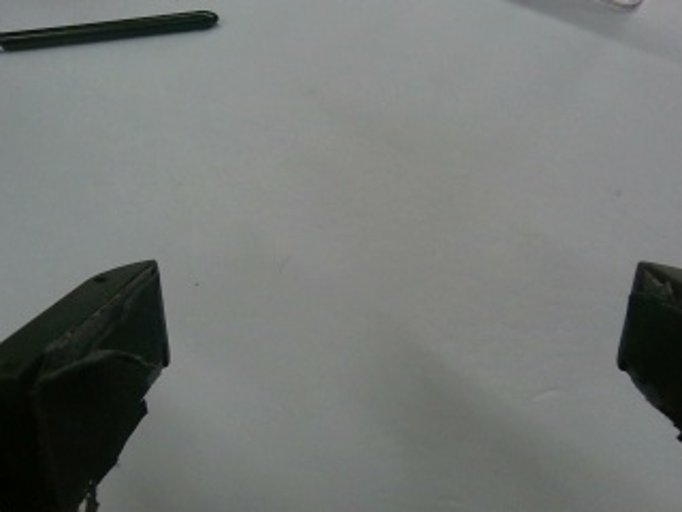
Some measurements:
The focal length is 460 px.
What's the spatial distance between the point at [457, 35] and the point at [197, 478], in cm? 20.8
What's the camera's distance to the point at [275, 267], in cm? 16.6
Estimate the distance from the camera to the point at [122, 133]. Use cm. 19.7
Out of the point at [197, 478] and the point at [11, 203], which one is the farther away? point at [11, 203]
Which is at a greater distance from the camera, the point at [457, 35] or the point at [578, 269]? point at [457, 35]
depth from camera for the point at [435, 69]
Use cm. 20.4
